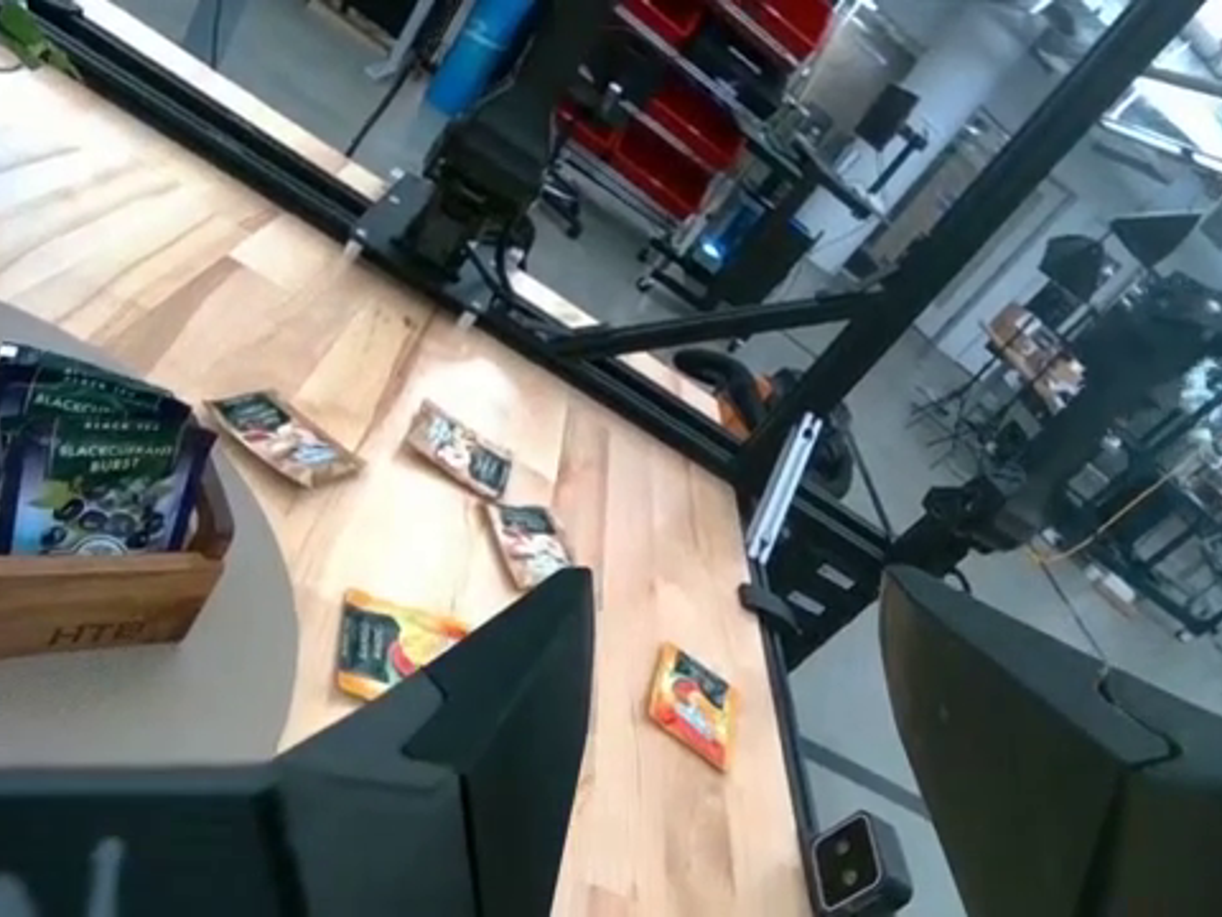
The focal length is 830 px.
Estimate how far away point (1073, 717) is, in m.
0.066
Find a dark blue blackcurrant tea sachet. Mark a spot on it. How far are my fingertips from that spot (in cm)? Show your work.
Where the fingertips would meet: at (742, 610), depth ≈ 11.0 cm
Dark blue blackcurrant tea sachet: at (80, 444), depth ≈ 28.8 cm
Ahead = object depth - fingertip depth = 28.8 - 11.0 = 17.8 cm
Right of the fingertips ≈ -21.7 cm
Down from the fingertips ≈ -2.7 cm
Total distance = sqrt(ahead^2 + right^2 + down^2) = sqrt(17.8^2 + (-21.7)^2 + (-2.7)^2) = 28.2 cm
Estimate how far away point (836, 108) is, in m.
4.124
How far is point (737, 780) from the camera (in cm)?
50.5
